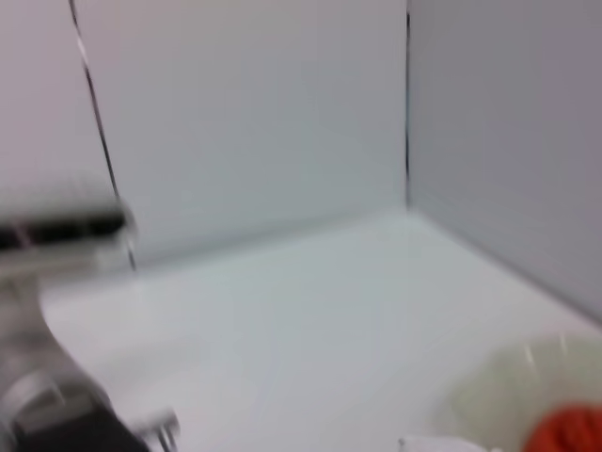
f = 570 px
[request] please estimate depth for the surface at (201, 171)
Give it in centimeters. Answer in JSON.
[reply] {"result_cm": 75.1}
[request] What depth would a depth sensor at the camera report for the surface at (168, 28)? Give it in centimeters. Answer in JSON.
[reply] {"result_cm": 65.9}
[request] How far into the scene is the surface at (257, 395), counting from the camera? Give it in centimeters. Answer in JSON.
[reply] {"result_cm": 48.4}
[request] Along the viewing direction, how far away is the surface at (385, 99)? Give it in centimeters. Answer in JSON.
[reply] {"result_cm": 79.1}
[request] Under 100 cm from the camera, the surface at (165, 319)? Answer in JSON.
[reply] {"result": true}
[request] Say the depth of the surface at (321, 433). Give it in centimeters. Answer in JSON.
[reply] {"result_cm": 44.4}
[request] Quick one: depth of the surface at (527, 298)? Give it in centimeters. Answer in JSON.
[reply] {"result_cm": 57.5}
